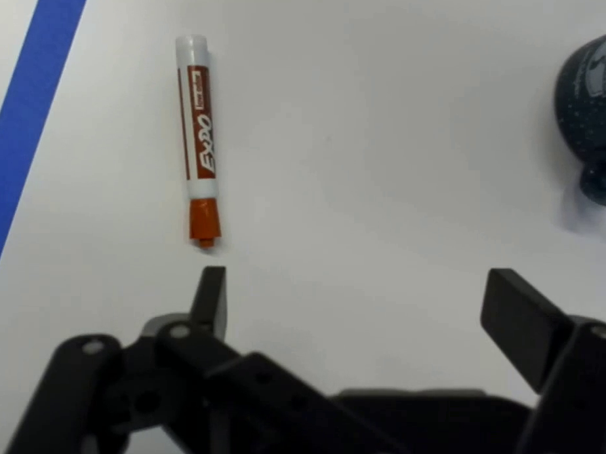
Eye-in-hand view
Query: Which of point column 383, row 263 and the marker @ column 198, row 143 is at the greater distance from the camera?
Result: Point column 383, row 263 is the more distant one.
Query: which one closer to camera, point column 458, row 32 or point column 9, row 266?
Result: Point column 9, row 266 is closer to the camera.
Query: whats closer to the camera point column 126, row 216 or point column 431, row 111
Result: Looks like point column 126, row 216.
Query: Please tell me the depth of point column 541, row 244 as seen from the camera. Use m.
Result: Roughly 0.357 m.
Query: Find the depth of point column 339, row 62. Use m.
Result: Approximately 0.310 m.
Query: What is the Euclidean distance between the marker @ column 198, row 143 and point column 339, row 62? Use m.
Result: Looks like 0.108 m.
